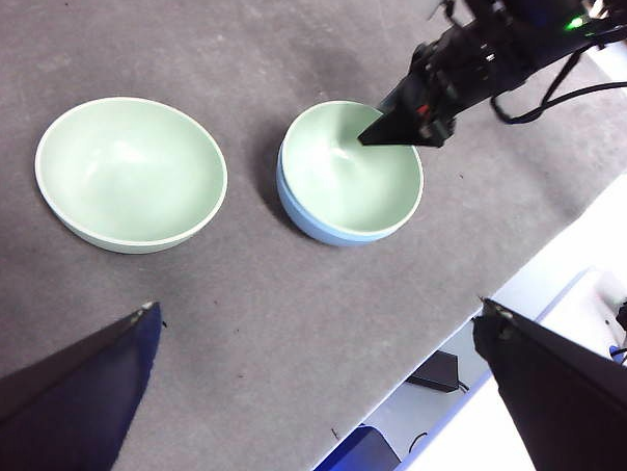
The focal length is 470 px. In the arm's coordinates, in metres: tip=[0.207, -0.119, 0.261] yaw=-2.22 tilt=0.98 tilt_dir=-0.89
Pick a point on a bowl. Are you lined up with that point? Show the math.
Bowl: at (132, 175)
Where the gripper would land if lowered vertically: (202, 448)
Error right in the image ≈ -0.090 m
Error up in the image ≈ 0.209 m
Image right, in the arm's axes = (cos(yaw), sin(yaw)) = (cos(-2.22), sin(-2.22)) = (-0.605, -0.797)
Image up, in the arm's axes = (-sin(yaw), cos(yaw)) = (0.797, -0.605)
Move = error right × image right + error up × image up = -0.090 × (-0.605, -0.797) + 0.209 × (0.797, -0.605) = (0.221, -0.055) m
Target = tip + move = (0.207, -0.119) + (0.221, -0.055) = (0.428, -0.174) m
Length of the move = √(0.221² + (-0.055)²) = 0.228 m
Lined up (within 0.02 m)? 0.228 ≥ 0.02, so no
